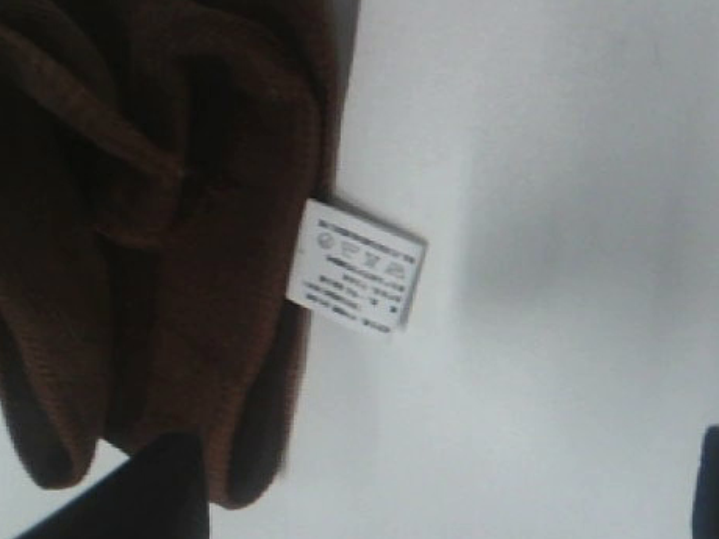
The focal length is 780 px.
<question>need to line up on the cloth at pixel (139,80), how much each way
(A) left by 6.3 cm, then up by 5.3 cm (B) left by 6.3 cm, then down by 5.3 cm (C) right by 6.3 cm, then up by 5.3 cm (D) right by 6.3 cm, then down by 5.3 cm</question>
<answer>(A)</answer>
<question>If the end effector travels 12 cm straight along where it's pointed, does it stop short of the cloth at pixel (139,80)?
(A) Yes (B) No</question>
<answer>(B)</answer>
